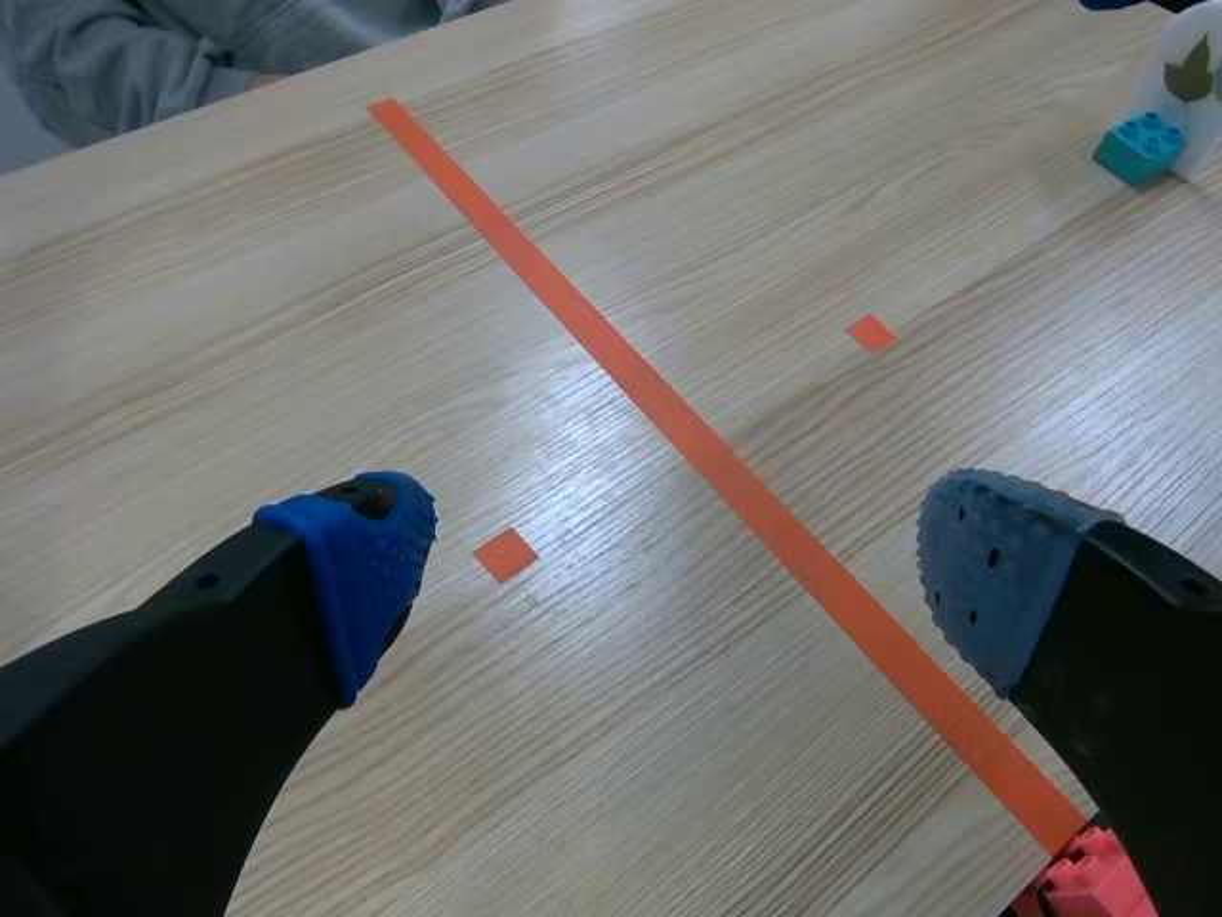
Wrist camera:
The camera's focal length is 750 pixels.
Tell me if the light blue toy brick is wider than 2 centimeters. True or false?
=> true
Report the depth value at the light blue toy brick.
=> Roughly 43.5 centimeters.
